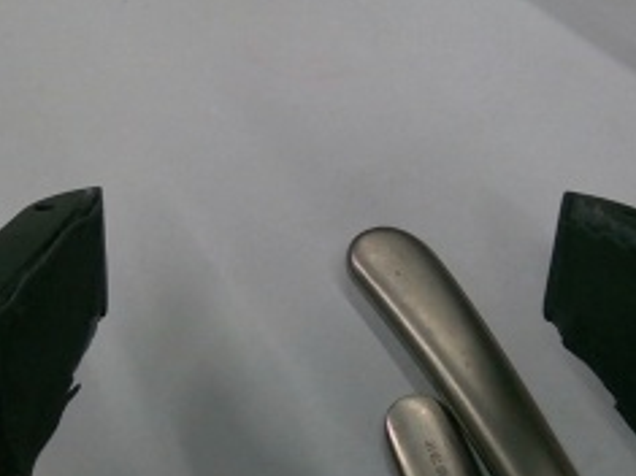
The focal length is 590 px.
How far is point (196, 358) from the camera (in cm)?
11.9
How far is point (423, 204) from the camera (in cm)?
13.7
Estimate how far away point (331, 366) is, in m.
0.116
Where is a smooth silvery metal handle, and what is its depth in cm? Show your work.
Position in the image: (404, 279)
Edges: (439, 390), (499, 348)
Span in pixels = sqrt((499 - 439)**2 + (390 - 348)**2) = 73 px
Actual span ~ 1.4 cm
Distance = focal length * actual span / span in pixels = 590 * 1.4 / 73 = 11.3 cm
